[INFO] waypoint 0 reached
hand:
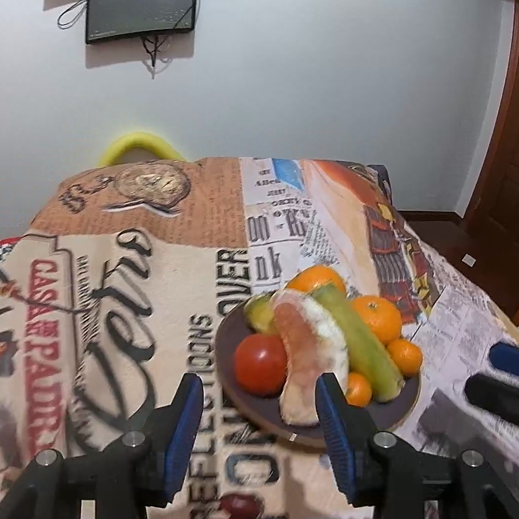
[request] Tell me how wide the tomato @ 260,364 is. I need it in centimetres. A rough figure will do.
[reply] roughly 4cm
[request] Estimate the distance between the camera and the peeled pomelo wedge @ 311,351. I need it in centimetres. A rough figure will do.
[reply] roughly 22cm
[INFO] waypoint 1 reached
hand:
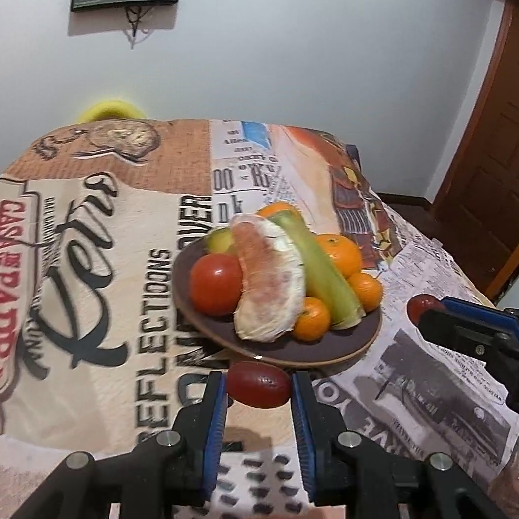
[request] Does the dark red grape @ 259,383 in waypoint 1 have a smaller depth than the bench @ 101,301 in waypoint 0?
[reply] yep
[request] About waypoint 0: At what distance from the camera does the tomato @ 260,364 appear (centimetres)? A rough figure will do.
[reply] roughly 22cm
